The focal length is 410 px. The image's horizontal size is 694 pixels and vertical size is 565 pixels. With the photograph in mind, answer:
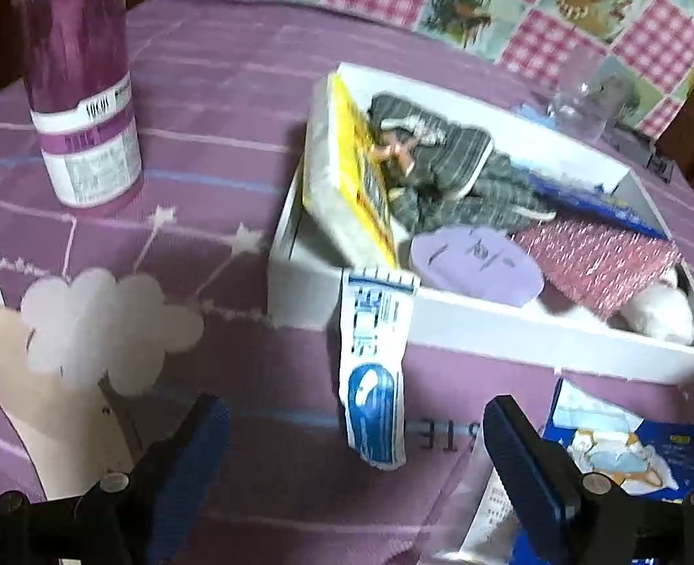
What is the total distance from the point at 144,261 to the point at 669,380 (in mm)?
314

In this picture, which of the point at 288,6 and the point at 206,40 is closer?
the point at 206,40

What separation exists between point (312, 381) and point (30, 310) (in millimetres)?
141

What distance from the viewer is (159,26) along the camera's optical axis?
37.3cm

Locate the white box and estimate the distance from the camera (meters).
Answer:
(487, 313), 0.158 meters

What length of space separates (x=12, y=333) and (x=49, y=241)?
0.057 meters

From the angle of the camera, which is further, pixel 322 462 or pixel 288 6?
pixel 288 6

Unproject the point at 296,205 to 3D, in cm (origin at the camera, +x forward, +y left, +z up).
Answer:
(18.2, 2.3, 3.5)

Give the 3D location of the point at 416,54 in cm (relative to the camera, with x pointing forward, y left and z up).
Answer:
(41.9, -8.0, 26.9)

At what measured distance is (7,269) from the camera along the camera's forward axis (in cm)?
16.0

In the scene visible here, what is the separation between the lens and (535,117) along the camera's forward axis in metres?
0.392

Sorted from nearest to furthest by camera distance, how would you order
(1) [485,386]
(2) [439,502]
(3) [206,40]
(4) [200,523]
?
(4) [200,523] → (2) [439,502] → (1) [485,386] → (3) [206,40]

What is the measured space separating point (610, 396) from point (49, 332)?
28.7cm

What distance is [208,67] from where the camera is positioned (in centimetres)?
31.7

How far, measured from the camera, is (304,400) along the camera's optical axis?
15.8 cm

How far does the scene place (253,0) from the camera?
441mm

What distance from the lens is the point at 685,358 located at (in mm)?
171

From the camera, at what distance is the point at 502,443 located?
97 millimetres
